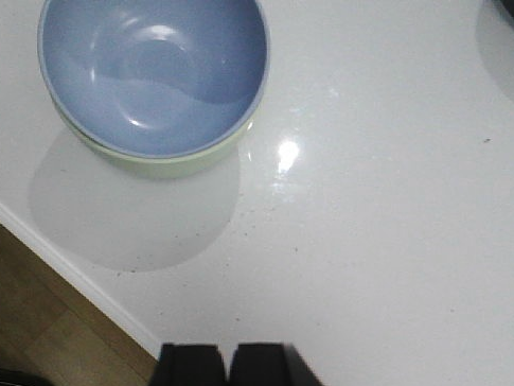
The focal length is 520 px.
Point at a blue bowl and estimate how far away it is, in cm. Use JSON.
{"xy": [154, 79], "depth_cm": 36.5}
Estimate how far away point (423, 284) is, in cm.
34.0
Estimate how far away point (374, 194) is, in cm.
36.3
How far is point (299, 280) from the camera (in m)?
0.337
